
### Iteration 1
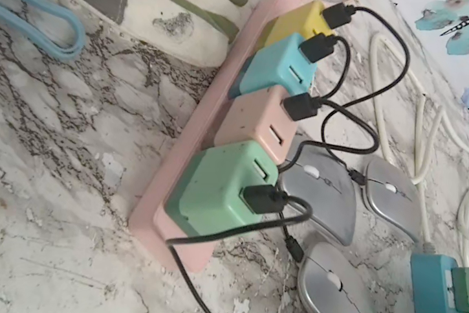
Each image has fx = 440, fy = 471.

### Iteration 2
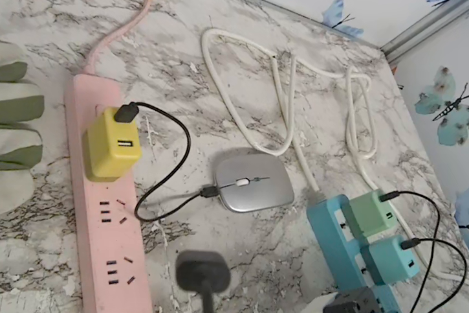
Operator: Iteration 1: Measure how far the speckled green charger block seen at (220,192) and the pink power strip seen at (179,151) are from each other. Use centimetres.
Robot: 6.3
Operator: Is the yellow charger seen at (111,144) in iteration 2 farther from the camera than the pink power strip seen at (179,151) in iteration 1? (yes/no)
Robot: yes
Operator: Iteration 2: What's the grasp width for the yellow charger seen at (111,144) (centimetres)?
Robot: 4.5
